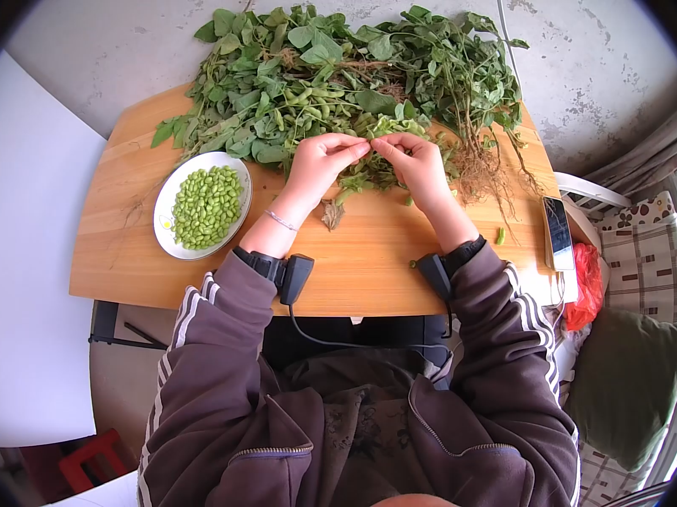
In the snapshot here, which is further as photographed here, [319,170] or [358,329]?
[358,329]

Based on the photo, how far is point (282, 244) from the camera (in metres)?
0.338

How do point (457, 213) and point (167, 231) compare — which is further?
point (167, 231)

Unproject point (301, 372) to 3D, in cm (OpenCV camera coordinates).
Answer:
(-6.8, 21.6, 43.6)

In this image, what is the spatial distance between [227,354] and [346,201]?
0.283m

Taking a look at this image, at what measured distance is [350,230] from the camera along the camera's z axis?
398 mm

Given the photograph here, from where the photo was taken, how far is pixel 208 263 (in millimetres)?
377

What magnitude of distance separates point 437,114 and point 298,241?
1.214ft

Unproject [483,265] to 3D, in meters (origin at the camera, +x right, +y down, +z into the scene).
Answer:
(0.190, 0.014, 0.304)

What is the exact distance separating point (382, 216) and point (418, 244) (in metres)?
0.073

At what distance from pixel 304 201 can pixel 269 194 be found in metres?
0.125

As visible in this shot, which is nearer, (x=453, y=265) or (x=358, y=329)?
(x=453, y=265)

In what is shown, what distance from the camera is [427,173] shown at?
1.049 feet

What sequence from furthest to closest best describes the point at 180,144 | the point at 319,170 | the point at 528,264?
the point at 180,144 > the point at 528,264 > the point at 319,170

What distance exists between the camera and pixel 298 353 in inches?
19.51

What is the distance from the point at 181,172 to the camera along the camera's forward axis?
0.415 meters

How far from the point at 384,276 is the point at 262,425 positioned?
0.263 m

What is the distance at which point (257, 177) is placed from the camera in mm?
422

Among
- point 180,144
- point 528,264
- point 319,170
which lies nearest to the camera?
point 319,170

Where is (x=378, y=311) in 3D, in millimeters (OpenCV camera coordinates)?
(59, 85, 375)

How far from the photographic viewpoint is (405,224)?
40.1 cm

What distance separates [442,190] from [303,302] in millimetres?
252

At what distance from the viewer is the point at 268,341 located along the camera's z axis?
1.804ft
